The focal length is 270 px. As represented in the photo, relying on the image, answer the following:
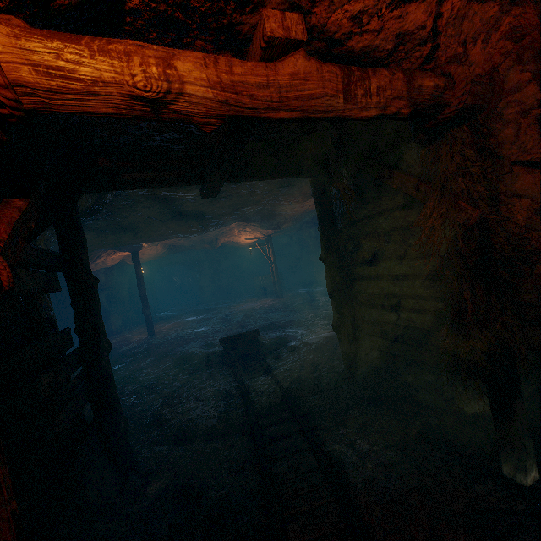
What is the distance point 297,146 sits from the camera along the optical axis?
12.5 ft

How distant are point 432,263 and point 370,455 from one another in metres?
2.61

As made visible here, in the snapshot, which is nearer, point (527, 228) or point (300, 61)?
point (300, 61)

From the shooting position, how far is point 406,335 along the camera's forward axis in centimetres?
454

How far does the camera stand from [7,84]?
1.23 meters

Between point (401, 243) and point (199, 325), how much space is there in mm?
12668

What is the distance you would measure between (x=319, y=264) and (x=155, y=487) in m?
19.2

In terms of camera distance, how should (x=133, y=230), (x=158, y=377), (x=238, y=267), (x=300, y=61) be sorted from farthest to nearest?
(x=238, y=267) > (x=133, y=230) > (x=158, y=377) > (x=300, y=61)

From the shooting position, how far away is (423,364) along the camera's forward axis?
14.3 ft

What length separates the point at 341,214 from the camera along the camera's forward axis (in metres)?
5.07

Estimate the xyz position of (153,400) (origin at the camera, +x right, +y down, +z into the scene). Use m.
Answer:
(-2.74, 3.03, 6.32)

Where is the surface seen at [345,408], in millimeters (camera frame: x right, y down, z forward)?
(1277, 2359, 4617)

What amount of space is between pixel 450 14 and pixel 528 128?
4.09 feet

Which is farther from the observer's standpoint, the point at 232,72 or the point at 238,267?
the point at 238,267

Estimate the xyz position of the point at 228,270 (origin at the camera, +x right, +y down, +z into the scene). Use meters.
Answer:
(-4.25, 0.04, 27.47)

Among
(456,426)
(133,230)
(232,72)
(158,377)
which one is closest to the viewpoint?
(232,72)

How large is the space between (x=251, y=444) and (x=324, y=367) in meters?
2.69

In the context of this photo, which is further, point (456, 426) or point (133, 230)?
point (133, 230)

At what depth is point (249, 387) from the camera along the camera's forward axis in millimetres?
5949

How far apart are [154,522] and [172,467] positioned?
29.8 inches

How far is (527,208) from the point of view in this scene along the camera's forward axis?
2656 millimetres

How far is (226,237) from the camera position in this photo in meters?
19.0

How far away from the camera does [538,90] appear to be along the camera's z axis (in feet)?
7.70
